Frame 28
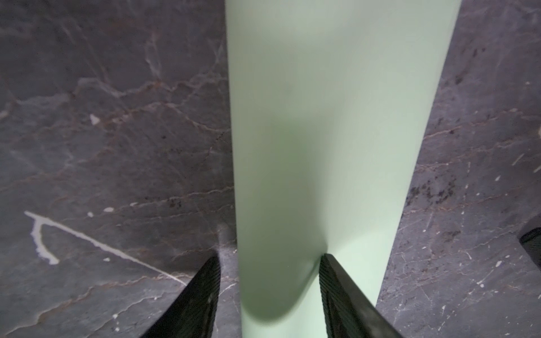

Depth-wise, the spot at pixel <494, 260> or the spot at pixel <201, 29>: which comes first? The spot at pixel <201, 29>
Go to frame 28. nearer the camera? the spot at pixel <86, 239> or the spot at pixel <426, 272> The spot at pixel <86, 239>
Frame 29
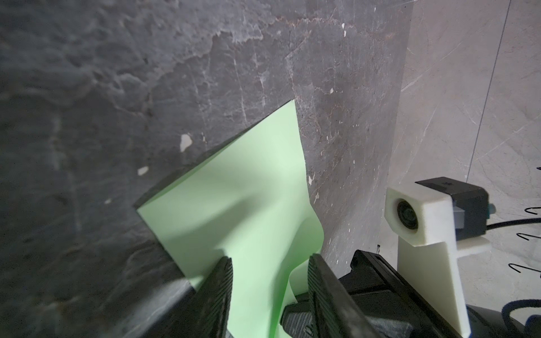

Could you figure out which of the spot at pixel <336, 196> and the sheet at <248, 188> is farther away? The spot at pixel <336, 196>
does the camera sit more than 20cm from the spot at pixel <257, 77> No
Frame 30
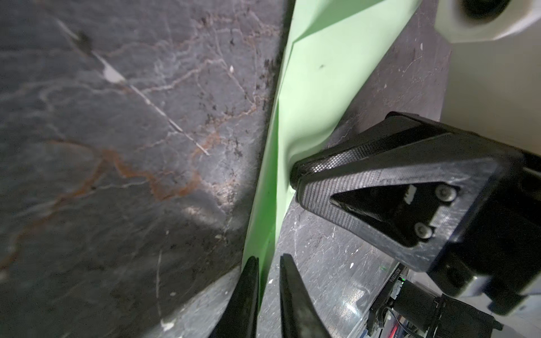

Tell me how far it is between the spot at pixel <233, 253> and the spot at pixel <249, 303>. 2.8cm
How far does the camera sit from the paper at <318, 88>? 9.9cm
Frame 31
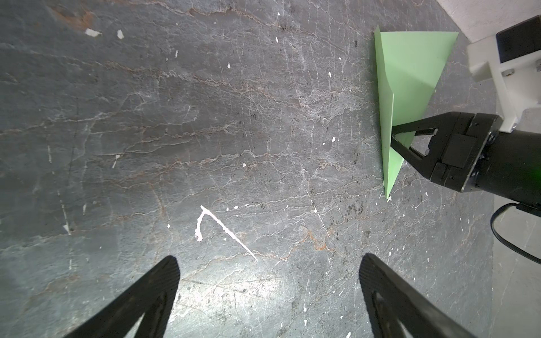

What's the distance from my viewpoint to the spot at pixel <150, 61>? 13.2cm
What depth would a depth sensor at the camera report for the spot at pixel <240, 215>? 16.2cm
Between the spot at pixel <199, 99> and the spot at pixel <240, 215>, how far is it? 9.5cm
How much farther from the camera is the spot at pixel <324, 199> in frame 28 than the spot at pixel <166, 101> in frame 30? 2.9cm
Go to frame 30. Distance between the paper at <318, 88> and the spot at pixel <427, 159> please 5.7cm
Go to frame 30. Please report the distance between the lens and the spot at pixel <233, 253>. 9.5cm
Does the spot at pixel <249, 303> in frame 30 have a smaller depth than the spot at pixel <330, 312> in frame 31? Yes
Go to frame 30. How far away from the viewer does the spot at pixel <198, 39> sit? 6.2cm
